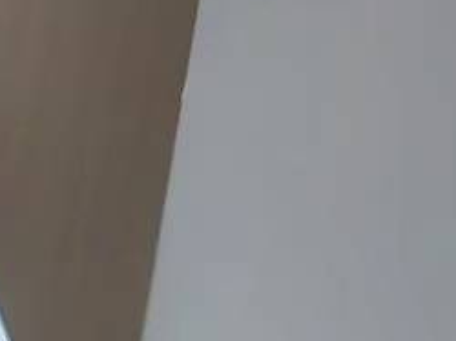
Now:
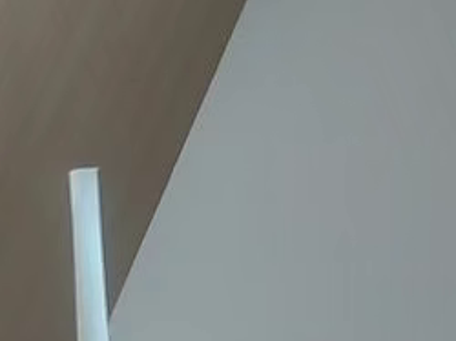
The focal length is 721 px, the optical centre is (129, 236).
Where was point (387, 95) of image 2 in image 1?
out of view
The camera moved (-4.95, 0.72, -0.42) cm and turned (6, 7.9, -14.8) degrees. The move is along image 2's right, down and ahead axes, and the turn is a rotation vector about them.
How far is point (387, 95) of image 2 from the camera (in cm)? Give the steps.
Match in image 1: out of view, so can't triangulate
Estimated depth ≈ 64.9 cm
